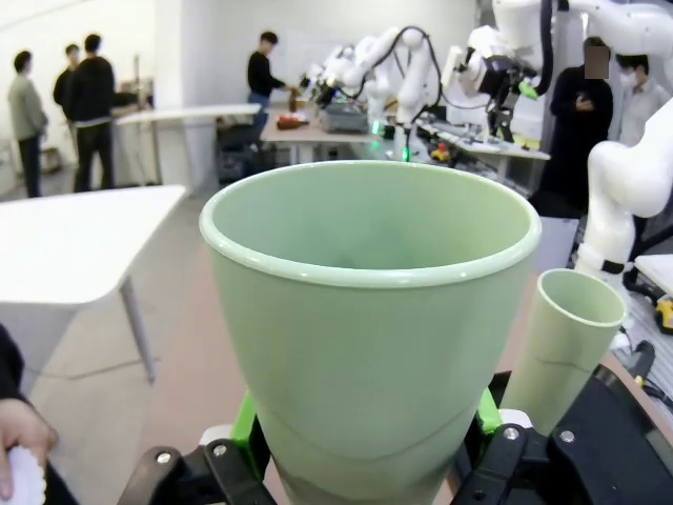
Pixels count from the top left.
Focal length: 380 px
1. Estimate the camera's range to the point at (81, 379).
About 134.6 cm.
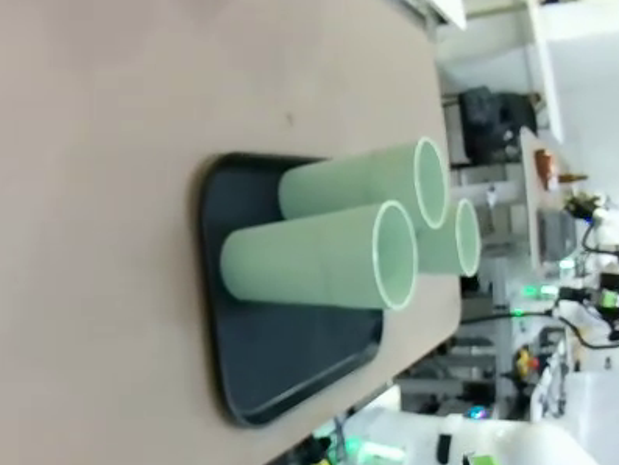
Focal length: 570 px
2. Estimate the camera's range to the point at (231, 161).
About 52.7 cm.
